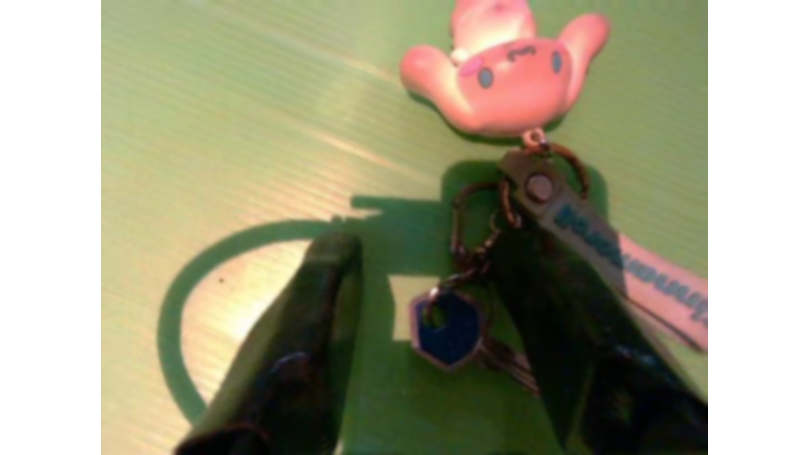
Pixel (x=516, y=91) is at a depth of 9 cm.
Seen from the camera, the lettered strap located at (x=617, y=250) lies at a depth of 10 cm.
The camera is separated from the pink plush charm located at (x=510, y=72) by 9 cm.
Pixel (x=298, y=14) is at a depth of 11 cm.
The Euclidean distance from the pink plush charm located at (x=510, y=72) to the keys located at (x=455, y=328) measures 6 cm.
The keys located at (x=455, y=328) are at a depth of 10 cm.
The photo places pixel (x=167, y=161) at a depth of 11 cm.
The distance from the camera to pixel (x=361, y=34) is 11 cm.
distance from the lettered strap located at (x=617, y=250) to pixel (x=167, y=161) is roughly 13 cm
